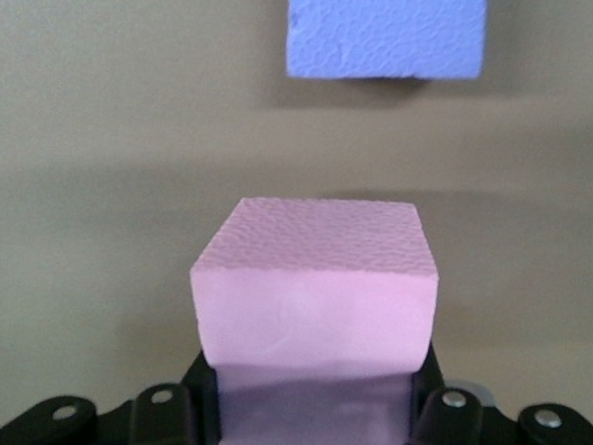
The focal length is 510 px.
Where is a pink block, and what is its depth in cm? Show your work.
Position in the image: (316, 289)
Opposite edges: (200, 340), (430, 340)
Size in pixels = 430 - 200 = 230 px
True size: about 5.5 cm
Depth = focal length * true size / size in pixels = 510 * 5.5 / 230 = 12.2 cm
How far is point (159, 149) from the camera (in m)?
0.22
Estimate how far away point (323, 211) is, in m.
0.16
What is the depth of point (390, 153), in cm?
21.7
